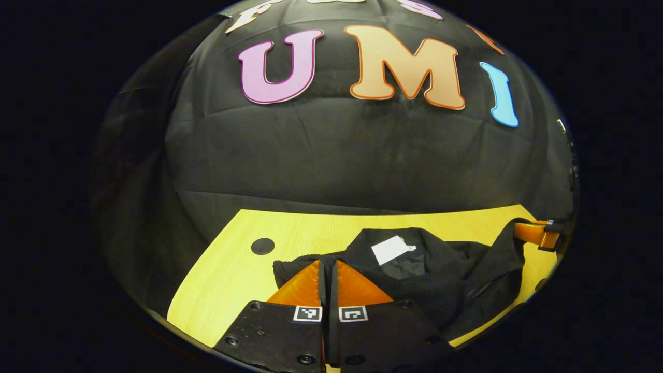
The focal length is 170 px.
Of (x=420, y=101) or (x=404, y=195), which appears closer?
(x=420, y=101)

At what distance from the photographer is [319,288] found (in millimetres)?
89

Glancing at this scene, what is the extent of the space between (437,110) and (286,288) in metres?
0.527

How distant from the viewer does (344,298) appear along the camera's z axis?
77 millimetres

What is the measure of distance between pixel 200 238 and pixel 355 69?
3.228ft

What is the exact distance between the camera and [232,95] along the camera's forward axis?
40.5cm

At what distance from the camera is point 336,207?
0.515 m

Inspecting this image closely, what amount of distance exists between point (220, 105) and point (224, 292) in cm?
62.7

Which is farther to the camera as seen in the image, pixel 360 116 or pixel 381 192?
pixel 381 192

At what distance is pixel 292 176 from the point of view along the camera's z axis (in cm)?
49.0

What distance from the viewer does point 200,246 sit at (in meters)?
0.571

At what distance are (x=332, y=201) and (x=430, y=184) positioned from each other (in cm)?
31.7

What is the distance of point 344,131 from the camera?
1.379ft

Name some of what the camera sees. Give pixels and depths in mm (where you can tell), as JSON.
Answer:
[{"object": "tabletop", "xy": [262, 245], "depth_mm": 299}, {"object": "yellow wooden table", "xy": [233, 269], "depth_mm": 223}, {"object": "white neck tag", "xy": [392, 250], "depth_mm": 289}, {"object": "black garment", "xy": [456, 280]}]

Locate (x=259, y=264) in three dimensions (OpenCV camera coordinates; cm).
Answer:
(-13.1, 15.6, 24.6)

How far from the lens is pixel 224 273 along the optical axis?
20.9cm

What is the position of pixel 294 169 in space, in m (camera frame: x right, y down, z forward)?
(-0.113, -0.067, 0.481)

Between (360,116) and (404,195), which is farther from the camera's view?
(404,195)
